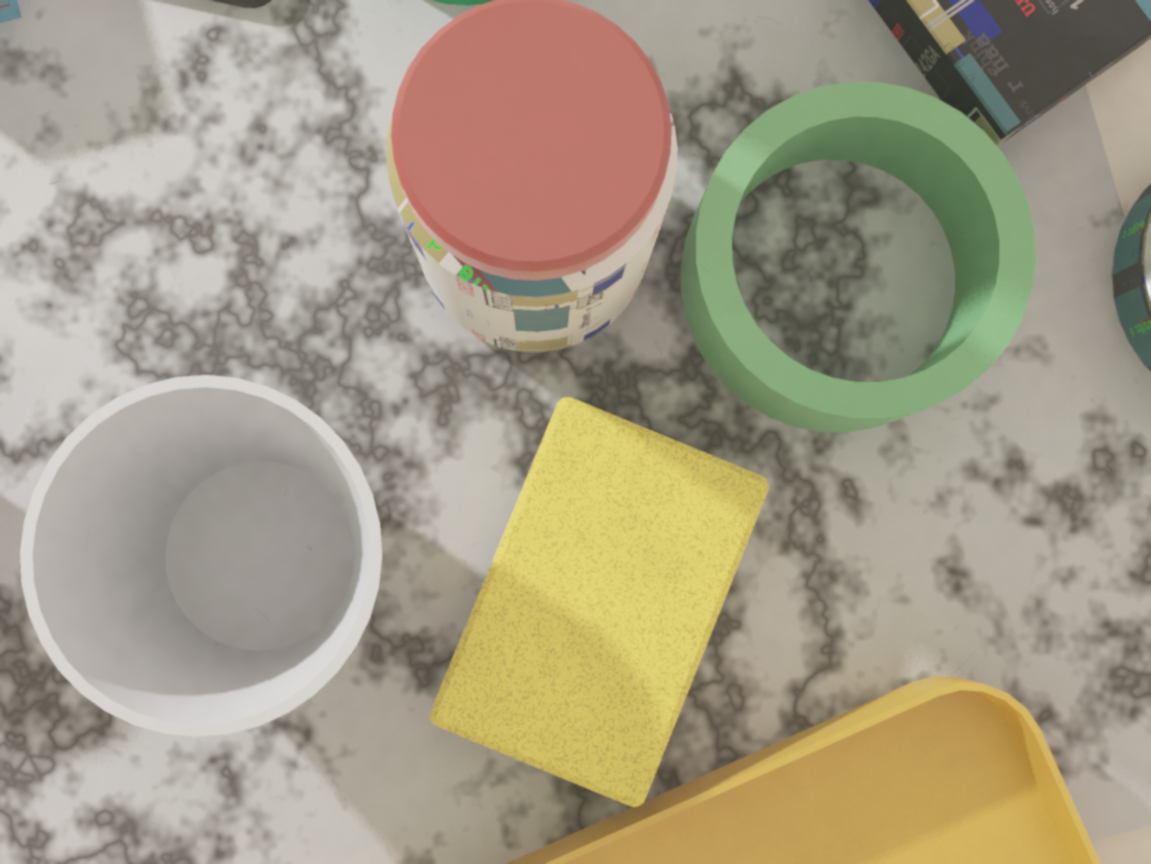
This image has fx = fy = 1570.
**Any idea how far the jar near (x=531, y=170) is from the cup near (x=200, y=556)? Report lengths in metres. Roughly is fine.**
0.18 m.

**what depth is the cup near (x=200, y=556) at
Report lengths in metres. Roughly is fine.**
0.47 m.

**please estimate depth for the sponge near (x=599, y=602)
Report lengths in metres. Roughly is fine.**
0.44 m.

**Please determine how far apart the sponge near (x=599, y=602) and the spot at (x=21, y=555) are. Report lengths in metres. Roughly is fine.**
0.16 m.

**What is the depth value of the jar near (x=531, y=170)? Report lengths in metres. Roughly is fine.**
0.36 m.

